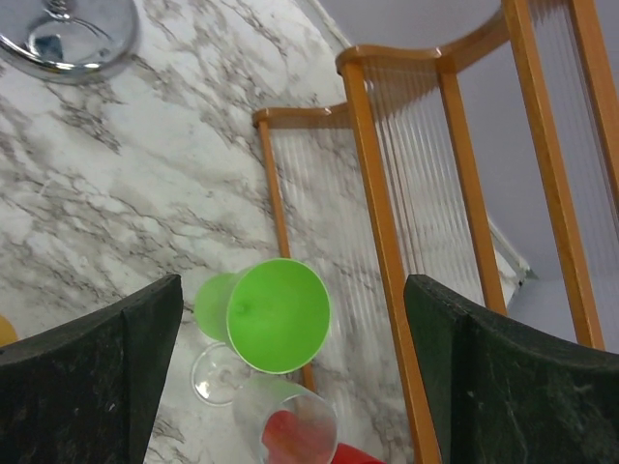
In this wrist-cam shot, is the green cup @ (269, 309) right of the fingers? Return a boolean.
false
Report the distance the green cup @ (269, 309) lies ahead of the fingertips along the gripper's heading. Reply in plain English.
Only counting the approach direction, the green cup @ (269, 309) is forward of the fingertip plane by 10 cm.
